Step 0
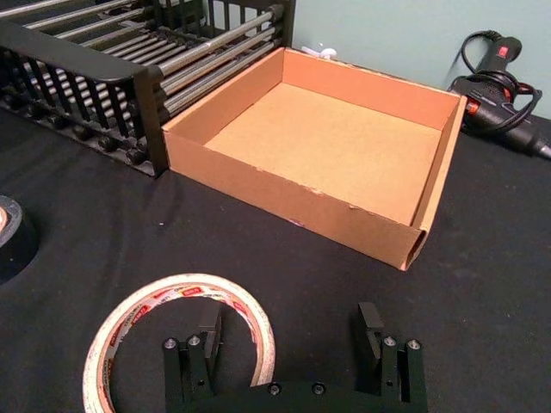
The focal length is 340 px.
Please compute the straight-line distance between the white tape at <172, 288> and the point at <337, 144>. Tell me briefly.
Estimated: 20.0 centimeters.
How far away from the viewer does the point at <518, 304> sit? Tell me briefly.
Somewhere near 20.8 centimeters.
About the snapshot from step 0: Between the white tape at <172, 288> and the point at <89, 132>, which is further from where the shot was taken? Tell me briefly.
The point at <89, 132> sits farther back.
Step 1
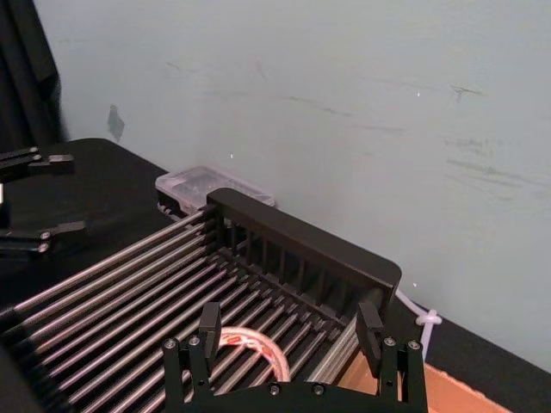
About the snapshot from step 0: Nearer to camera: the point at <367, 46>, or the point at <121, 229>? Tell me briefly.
The point at <121, 229> is closer.
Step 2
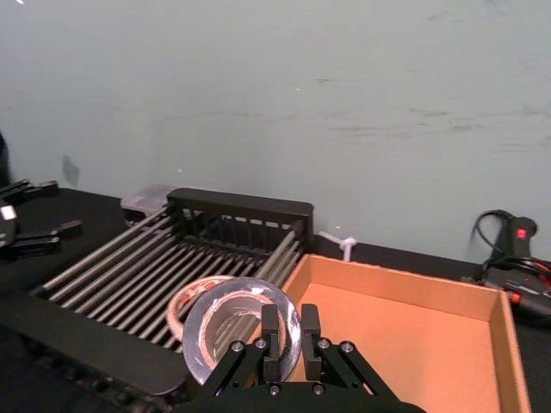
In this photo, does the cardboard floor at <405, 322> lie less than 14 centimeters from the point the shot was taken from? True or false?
False
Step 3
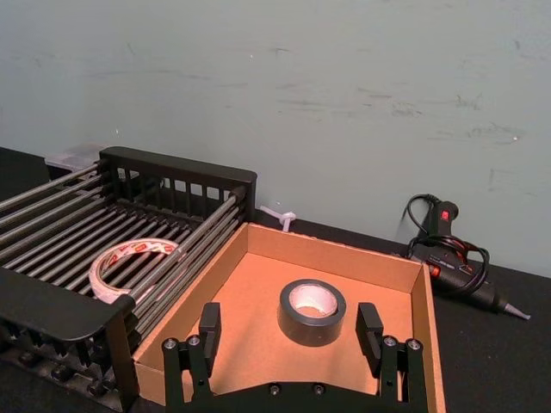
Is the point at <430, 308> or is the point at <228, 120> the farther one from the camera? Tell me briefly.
the point at <228, 120>
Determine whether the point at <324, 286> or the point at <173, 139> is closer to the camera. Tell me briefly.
The nearer one is the point at <324, 286>.
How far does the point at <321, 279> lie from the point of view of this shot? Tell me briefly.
Its depth is about 37.0 centimeters.
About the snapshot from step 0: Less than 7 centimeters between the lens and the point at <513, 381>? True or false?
False
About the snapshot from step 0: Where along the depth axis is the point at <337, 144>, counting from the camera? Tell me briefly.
It's roughly 31.8 centimeters from the lens.
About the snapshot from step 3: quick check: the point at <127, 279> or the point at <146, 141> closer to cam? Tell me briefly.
The point at <127, 279>, it seems.
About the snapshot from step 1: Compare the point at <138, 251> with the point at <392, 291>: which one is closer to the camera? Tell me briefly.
The point at <392, 291> is closer to the camera.
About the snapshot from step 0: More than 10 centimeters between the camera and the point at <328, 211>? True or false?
True
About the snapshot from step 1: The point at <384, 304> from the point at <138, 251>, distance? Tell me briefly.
It's about 21.8 centimeters.
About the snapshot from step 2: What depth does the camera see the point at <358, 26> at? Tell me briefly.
Roughly 37.1 centimeters from the viewpoint.
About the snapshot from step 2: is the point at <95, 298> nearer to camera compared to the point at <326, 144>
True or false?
True
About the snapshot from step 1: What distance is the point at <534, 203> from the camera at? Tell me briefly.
Roughly 27.1 centimeters.
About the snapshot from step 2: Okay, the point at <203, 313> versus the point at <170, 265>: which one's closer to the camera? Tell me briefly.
Should be the point at <203, 313>.
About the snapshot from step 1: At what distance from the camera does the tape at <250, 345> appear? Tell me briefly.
Its depth is about 29.0 centimeters.
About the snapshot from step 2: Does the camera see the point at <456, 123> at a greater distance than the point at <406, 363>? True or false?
True
